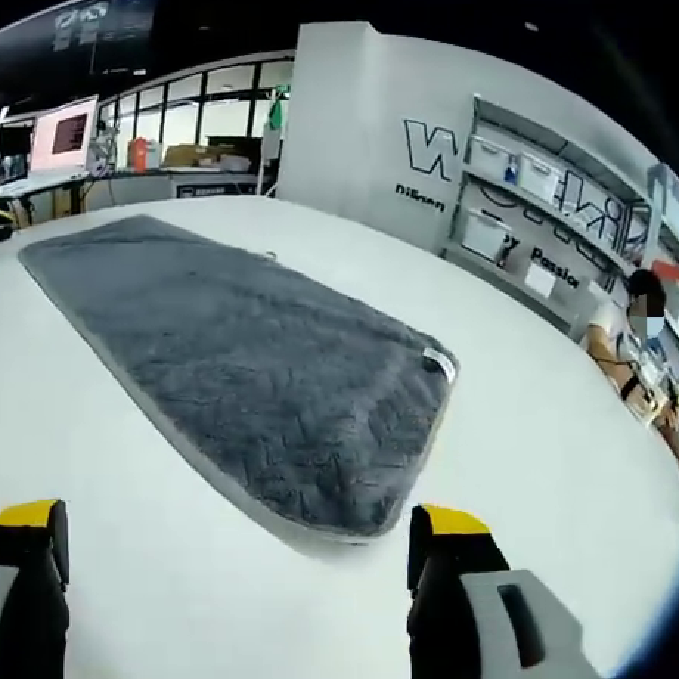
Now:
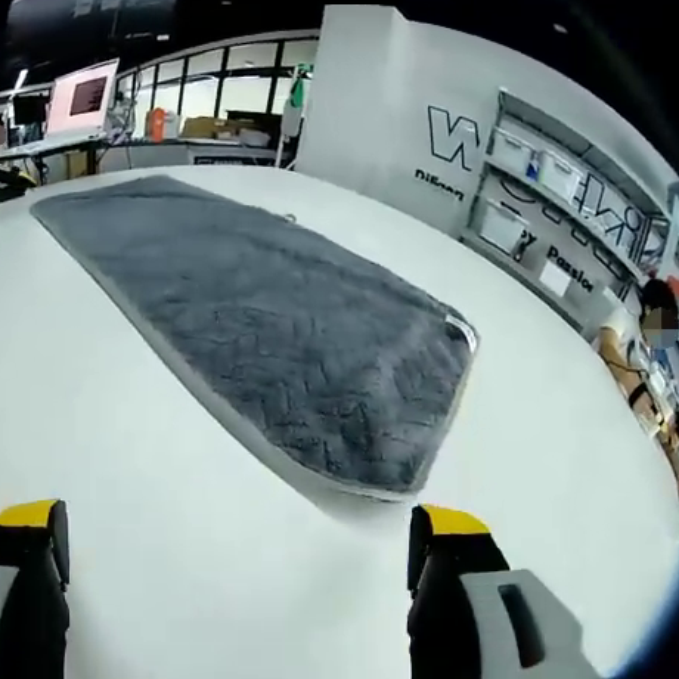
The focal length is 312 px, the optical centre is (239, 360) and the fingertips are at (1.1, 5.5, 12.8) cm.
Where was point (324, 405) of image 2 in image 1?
[300, 457]
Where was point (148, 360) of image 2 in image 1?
[136, 420]
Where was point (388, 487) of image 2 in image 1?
[360, 530]
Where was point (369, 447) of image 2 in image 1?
[342, 493]
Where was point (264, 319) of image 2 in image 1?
[243, 376]
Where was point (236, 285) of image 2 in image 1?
[216, 339]
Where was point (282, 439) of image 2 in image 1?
[262, 492]
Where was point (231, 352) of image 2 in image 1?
[212, 411]
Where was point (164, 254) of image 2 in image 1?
[147, 309]
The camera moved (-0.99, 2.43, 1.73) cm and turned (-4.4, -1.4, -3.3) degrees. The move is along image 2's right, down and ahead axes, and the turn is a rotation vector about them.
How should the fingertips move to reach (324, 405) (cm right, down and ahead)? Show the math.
Match in image 1: (300, 457)
Lens distortion: too large to triangulate
Estimated depth: about 18.0 cm
Right of the camera = (x - centre x) * depth / focal length = (324 - 239) * 18.0 / 312 = 4.9 cm
Down from the camera = (y - centre y) * depth / focal length = (405 - 360) * 18.0 / 312 = 2.6 cm
Offset = (right, down, depth) - fingertips = (4.9, 2.6, 18.0) - (1.1, 5.5, 12.8) = (3.8, -2.9, 5.2) cm
Between the fingers? no
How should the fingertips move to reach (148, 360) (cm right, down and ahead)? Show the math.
Match in image 1: (136, 420)
Lens distortion: too large to triangulate
Estimated depth: about 20.2 cm
Right of the camera: about -6.1 cm
Down from the camera: about 0.0 cm
Offset = (right, down, depth) - fingertips = (-6.1, 0.0, 20.2) - (1.1, 5.5, 12.8) = (-7.2, -5.5, 7.4) cm
Between the fingers? no
